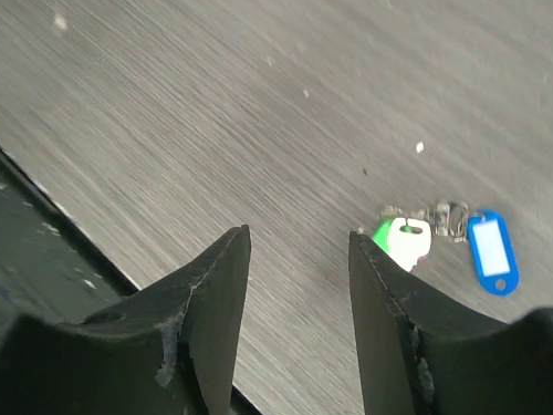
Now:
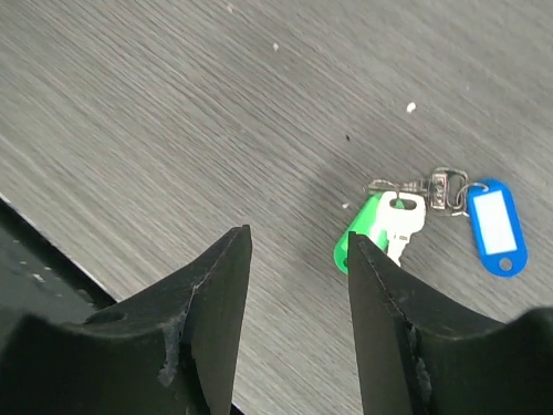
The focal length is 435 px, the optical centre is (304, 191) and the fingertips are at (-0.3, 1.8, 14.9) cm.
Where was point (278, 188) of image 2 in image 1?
[303, 213]
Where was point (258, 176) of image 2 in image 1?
[286, 202]
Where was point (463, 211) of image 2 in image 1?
[464, 238]
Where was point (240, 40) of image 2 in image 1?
[277, 87]
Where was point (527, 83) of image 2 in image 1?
[519, 130]
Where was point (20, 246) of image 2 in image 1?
[77, 255]
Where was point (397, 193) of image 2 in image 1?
[406, 219]
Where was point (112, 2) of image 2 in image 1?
[171, 54]
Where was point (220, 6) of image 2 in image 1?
[261, 59]
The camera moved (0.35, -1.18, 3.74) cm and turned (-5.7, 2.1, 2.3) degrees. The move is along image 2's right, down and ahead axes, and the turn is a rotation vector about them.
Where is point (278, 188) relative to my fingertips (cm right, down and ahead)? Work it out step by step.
Same point in image 1: (303, 213)
Lens distortion: small
Corrected for the turn = (303, 213) rotated by (5.7, -2.1, -2.3) degrees = (287, 170)
Shift in y = 170 − 188 = -18 px
Pixels from centre = 170 − 191 = -21 px
Depth = (focal length × move down − pixels from centre × move ahead) ÷ shift = (435 × (-1.18) − (-21) × 3.74) ÷ (-18) = (-513.3 − (-78.54)) ÷ (-18) = -434.76 ÷ (-18) = 24.2 cm
Right of the camera = (x − centre x) × depth ÷ focal length = (278 − 304) × 24.2 ÷ 435 = -1.4 cm
Down from the camera = (y − centre y) × depth ÷ focal length = (188 − 191) × 24.2 ÷ 435 = -0.2 cm
Offset = (right, down, depth) − fingertips = (-1.4, -0.2, 24.2) − (-0.3, 1.8, 14.9) = (-1.1, -2.0, 9.3) cm
Between the fingers? no
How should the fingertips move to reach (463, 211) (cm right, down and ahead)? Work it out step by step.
Same point in image 1: (464, 238)
Lens distortion: small
Corrected for the turn = (464, 238) rotated by (5.7, -2.1, -2.3) degrees = (446, 188)
Shift in y = 188 − 211 = -23 px
Pixels from centre = 188 − 191 = -3 px
Depth = (focal length × move down − pixels from centre × move ahead) ÷ shift = (435 × (-1.18) − (-3) × 3.74) ÷ (-23) = (-513.3 − (-11.22)) ÷ (-23) = -502.08 ÷ (-23) = 21.8 cm
Right of the camera = (x − centre x) × depth ÷ focal length = (463 − 304) × 21.8 ÷ 435 = 8.0 cm
Down from the camera = (y − centre y) × depth ÷ focal length = (211 − 191) × 21.8 ÷ 435 = 1.0 cm
Offset = (right, down, depth) − fingertips = (8.0, 1.0, 21.8) − (-0.3, 1.8, 14.9) = (8.3, -0.8, 6.9) cm
Between the fingers? no
